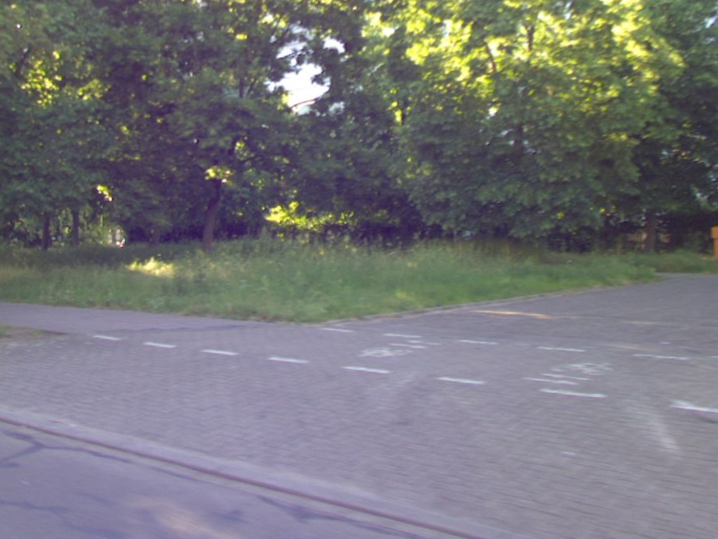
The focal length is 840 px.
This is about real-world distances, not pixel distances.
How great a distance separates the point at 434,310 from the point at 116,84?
32.4ft

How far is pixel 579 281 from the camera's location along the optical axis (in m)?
19.8

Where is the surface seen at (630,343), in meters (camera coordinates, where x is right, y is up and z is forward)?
(3.07, -0.82, 10.35)

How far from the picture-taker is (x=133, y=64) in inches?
727

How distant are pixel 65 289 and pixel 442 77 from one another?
11293 millimetres

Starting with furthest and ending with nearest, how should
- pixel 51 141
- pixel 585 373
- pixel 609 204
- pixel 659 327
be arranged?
pixel 609 204
pixel 51 141
pixel 659 327
pixel 585 373

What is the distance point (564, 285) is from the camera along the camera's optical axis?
19.0 m

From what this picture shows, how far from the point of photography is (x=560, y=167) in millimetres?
21357

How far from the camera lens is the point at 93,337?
10.8 meters

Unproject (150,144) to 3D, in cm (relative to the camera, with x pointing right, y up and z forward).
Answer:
(-495, 288, 1935)

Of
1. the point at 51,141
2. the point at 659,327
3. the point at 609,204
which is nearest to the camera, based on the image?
the point at 659,327

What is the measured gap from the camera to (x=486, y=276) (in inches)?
792

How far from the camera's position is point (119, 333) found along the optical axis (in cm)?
1125

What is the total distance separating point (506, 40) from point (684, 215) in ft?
44.3

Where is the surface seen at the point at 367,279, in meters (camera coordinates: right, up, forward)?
(0.13, -0.19, 16.92)

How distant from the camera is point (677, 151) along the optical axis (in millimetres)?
27999

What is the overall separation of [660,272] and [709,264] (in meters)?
2.05

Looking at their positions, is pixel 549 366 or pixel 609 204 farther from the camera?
pixel 609 204

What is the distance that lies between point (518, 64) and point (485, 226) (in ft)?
13.1

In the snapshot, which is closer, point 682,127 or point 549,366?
point 549,366

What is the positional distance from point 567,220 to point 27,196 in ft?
42.8

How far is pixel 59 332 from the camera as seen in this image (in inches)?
449

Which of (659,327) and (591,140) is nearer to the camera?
(659,327)
